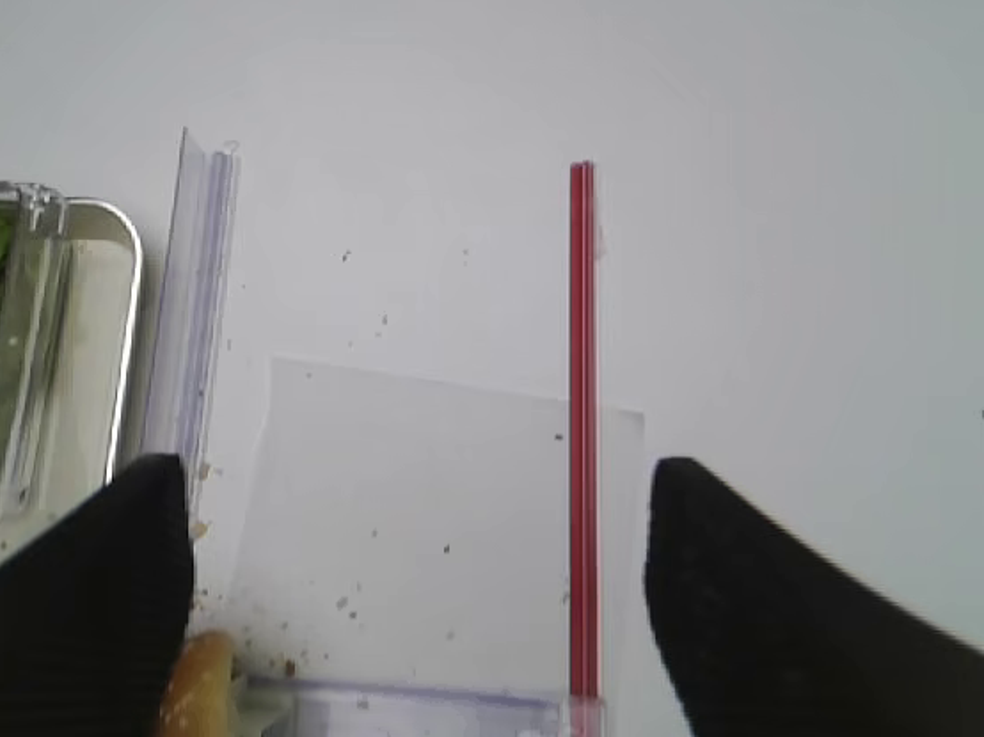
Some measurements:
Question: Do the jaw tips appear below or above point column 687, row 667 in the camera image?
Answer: Above.

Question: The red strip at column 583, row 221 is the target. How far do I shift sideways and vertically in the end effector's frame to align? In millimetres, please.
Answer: 72 millimetres to the right, 38 millimetres down.

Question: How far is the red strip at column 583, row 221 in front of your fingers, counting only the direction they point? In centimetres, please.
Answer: 25.9 centimetres.

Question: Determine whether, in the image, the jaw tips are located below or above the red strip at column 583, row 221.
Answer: Below.

